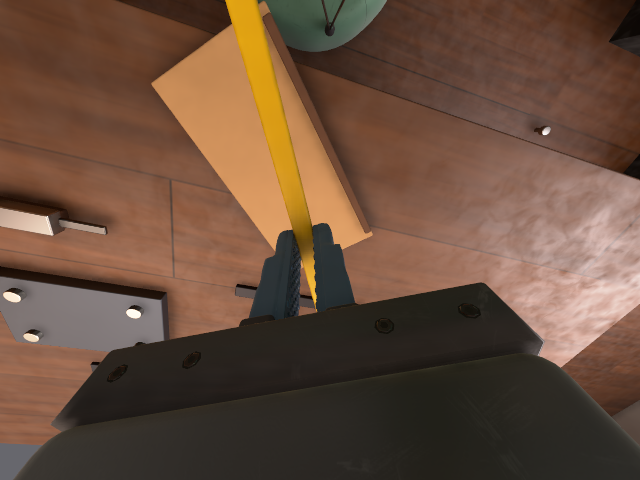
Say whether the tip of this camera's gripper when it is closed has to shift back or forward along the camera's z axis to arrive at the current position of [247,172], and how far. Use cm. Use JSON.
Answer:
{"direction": "forward", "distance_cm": 11.2}

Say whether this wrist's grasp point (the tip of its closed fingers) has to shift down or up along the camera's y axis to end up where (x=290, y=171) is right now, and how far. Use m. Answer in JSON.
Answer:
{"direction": "up", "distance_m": 0.036}

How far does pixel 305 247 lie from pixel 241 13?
0.111 m

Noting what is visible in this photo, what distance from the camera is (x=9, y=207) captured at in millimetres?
256

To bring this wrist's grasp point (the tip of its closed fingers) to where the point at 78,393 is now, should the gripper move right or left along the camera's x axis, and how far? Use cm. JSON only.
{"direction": "left", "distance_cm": 5.2}

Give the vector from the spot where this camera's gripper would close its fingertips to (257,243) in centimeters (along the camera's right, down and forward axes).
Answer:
(-7.8, 0.5, 16.9)

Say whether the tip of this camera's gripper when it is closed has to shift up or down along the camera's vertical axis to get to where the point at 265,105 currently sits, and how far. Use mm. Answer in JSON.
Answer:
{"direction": "up", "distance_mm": 62}

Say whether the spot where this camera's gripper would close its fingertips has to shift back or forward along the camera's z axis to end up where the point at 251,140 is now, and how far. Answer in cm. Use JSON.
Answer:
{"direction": "forward", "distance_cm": 9.6}

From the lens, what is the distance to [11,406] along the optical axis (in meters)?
0.479

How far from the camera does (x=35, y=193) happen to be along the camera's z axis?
0.274 metres

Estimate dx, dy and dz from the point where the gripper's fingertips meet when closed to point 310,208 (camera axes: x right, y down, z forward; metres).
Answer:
(-0.003, -0.039, 0.137)

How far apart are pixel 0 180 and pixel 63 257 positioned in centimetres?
10.7

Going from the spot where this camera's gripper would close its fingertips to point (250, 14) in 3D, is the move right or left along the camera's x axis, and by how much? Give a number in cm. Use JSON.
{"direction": "left", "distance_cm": 1.9}

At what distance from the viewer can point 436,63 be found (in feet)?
2.809

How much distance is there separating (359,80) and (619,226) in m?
0.838

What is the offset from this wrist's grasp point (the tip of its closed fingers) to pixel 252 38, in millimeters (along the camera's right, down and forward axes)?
(-19, -83, -57)

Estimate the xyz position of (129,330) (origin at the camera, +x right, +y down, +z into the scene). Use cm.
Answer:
(-30.1, 14.3, 36.6)

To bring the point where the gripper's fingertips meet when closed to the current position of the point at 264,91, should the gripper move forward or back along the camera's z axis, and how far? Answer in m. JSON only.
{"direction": "back", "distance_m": 0.048}

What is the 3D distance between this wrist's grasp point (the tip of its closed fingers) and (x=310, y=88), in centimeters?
17.7

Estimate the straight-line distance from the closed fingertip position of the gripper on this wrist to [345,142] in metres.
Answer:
0.162
